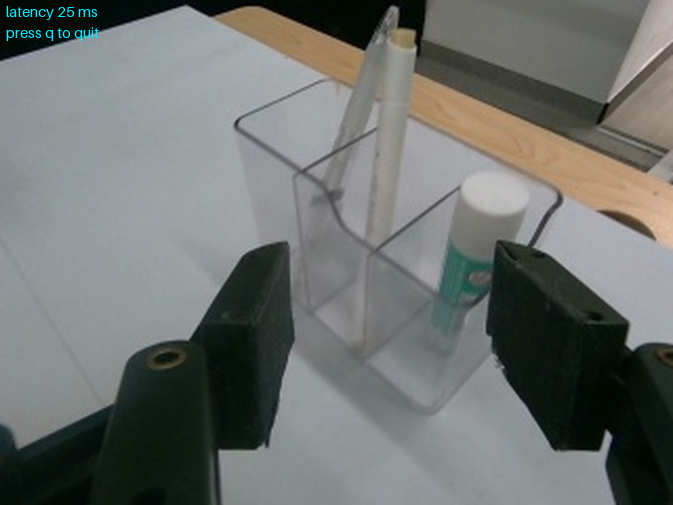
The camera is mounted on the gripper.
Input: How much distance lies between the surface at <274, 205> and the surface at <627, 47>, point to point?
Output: 1.543 m.
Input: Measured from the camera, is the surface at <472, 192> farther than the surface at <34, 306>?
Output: Nope.
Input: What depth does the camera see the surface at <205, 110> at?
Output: 0.401 m.
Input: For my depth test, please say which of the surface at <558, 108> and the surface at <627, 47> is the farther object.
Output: The surface at <558, 108>.
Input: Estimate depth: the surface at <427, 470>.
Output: 0.197 m.
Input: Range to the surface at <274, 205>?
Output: 0.211 m.
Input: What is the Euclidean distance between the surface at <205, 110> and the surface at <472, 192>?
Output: 0.303 m.
